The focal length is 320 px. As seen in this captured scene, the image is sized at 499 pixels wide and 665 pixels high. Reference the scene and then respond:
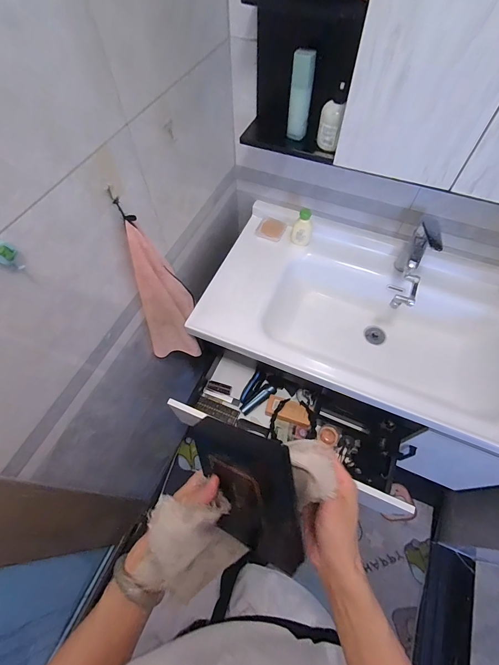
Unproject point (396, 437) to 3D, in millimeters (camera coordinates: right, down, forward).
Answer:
(411, 295, 884)

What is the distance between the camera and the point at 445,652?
115.0 cm

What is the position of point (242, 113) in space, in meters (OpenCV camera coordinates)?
(-0.020, -0.590, 0.853)

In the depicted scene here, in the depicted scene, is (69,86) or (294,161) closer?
(69,86)

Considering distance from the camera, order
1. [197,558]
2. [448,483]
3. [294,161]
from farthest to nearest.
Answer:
[448,483] > [294,161] > [197,558]

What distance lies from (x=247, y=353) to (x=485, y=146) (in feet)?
2.27

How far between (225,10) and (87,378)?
0.83m

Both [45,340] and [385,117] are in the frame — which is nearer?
[45,340]

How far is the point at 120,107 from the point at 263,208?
60.3 centimetres

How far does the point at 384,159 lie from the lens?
2.156ft

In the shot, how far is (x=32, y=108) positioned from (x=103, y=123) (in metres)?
0.12

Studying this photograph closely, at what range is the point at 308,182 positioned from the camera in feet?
3.12

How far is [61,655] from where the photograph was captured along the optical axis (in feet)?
1.10

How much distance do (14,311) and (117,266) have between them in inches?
8.51

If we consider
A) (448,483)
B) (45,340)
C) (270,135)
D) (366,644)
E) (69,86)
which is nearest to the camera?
(366,644)

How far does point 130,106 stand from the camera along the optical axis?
52.7 cm

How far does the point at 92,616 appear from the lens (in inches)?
13.63

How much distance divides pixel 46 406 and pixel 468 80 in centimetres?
92.6

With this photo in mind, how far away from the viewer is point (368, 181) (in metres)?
0.87

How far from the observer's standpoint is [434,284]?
95.9cm

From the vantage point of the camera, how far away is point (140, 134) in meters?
0.56

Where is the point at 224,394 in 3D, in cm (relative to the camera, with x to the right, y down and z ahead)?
(-7.9, 20.0, 101.5)

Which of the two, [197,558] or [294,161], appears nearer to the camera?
[197,558]
